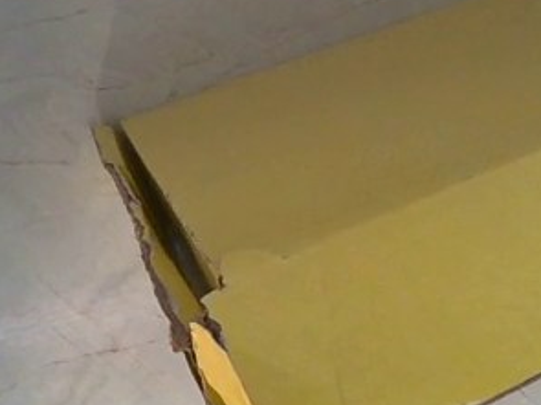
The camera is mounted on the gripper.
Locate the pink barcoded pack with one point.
I can't spot any pink barcoded pack.
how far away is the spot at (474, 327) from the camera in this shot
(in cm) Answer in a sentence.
That's 10.0 centimetres.
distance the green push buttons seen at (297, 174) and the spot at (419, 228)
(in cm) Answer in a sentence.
No green push buttons in view, so I can't say.
